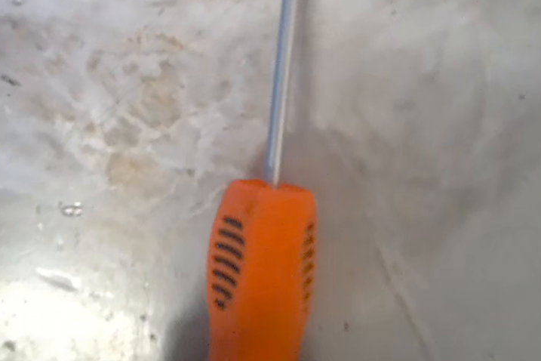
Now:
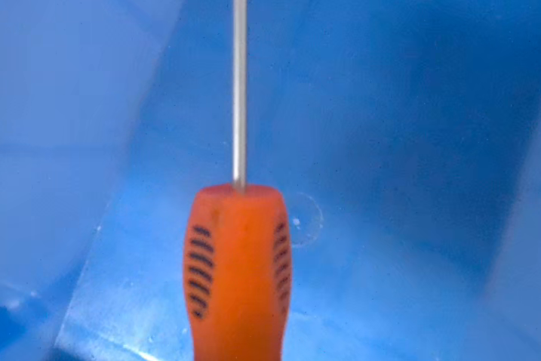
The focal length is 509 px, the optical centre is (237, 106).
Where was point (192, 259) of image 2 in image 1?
moved
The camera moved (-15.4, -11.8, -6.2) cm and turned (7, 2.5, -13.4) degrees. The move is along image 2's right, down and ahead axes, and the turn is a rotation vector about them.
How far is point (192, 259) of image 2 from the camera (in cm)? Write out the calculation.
Same point in image 1: it moved, so can't triangulate
Depth ~ 9.4 cm
